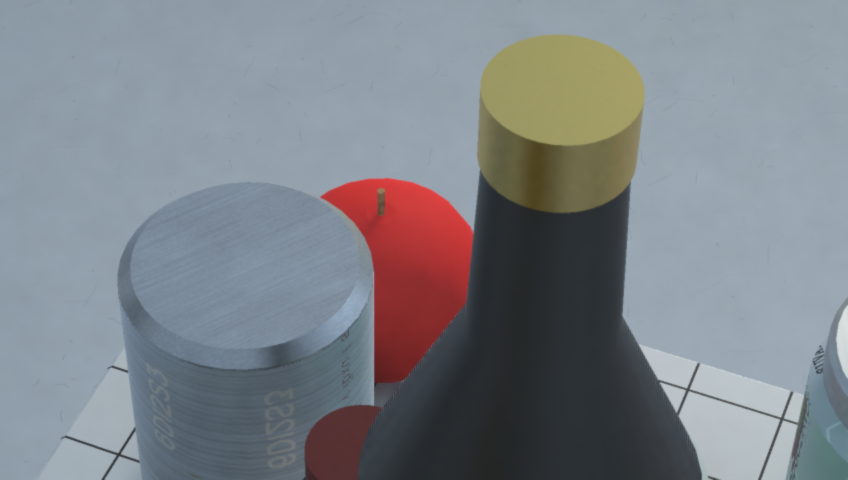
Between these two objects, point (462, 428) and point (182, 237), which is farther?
point (182, 237)

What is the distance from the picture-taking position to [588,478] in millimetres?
440

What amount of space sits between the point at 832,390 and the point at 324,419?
0.475 ft

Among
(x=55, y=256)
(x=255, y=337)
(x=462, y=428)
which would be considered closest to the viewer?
(x=462, y=428)

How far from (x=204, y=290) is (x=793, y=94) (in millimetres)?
1405

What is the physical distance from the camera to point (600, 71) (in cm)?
39.8

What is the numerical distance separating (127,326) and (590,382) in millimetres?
222

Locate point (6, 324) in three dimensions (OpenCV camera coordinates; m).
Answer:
(-0.337, 0.068, 1.751)

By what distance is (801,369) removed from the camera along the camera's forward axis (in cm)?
173.1

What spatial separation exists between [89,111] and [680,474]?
1.515m

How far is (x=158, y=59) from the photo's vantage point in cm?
197.6

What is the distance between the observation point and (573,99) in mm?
392

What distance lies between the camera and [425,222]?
0.704 m

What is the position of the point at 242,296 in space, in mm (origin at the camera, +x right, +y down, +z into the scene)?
(-52, 16, 615)

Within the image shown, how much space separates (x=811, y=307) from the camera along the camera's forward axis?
177.7cm

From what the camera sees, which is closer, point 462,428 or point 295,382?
point 462,428

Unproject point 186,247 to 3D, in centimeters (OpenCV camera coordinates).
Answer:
(-6.9, 0.2, 62.8)

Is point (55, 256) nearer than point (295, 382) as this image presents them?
No

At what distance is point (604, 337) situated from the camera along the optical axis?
0.427 meters

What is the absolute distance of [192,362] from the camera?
603mm

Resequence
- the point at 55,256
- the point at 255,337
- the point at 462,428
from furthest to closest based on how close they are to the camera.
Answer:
the point at 55,256 > the point at 255,337 > the point at 462,428

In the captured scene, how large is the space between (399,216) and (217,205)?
0.269 ft

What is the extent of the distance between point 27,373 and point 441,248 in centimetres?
106.8
